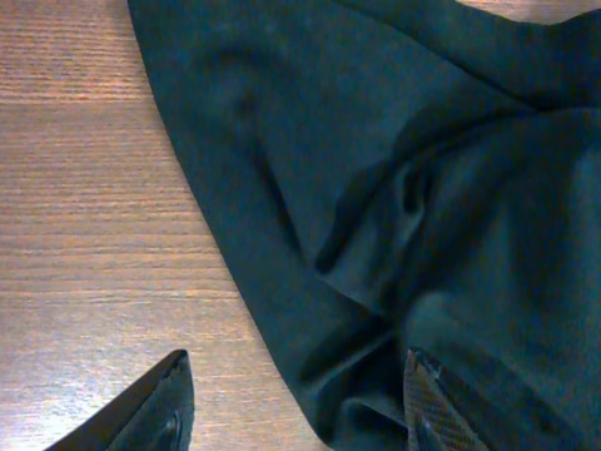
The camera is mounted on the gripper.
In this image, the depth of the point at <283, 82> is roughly 8.2 inches.
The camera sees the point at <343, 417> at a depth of 9.1 inches.
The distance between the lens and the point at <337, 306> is 8.9 inches.
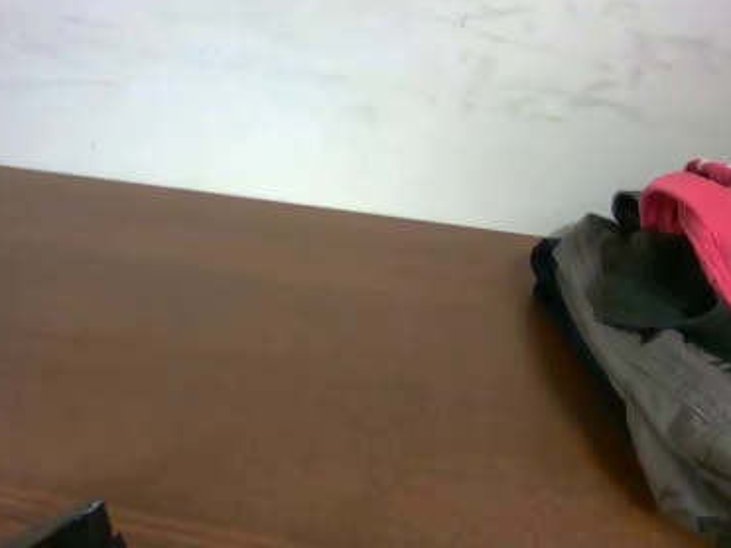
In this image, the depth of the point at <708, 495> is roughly 10.9 inches.
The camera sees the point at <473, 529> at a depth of 11.9 inches.
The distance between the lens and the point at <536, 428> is 14.5 inches.
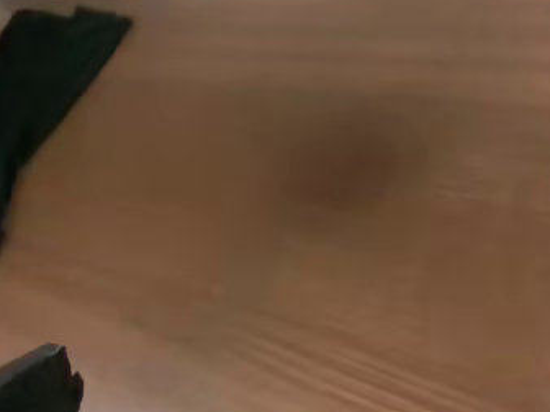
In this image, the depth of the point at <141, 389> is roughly 19.0 inches.
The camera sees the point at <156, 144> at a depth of 23.9 inches.
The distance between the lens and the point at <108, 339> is 20.6 inches.
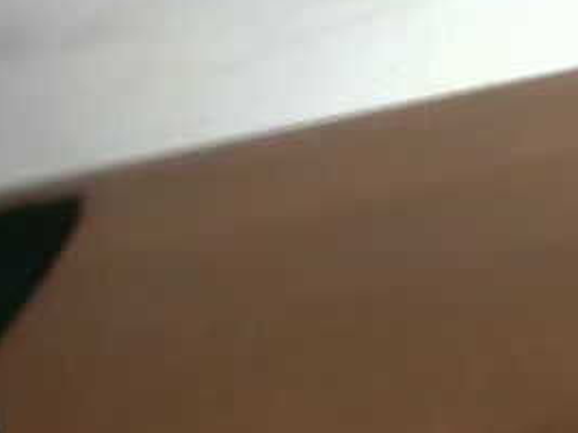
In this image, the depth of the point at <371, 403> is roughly 13.5 inches.
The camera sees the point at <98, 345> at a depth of 16.6 inches.
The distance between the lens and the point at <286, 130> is 24.9 inches.
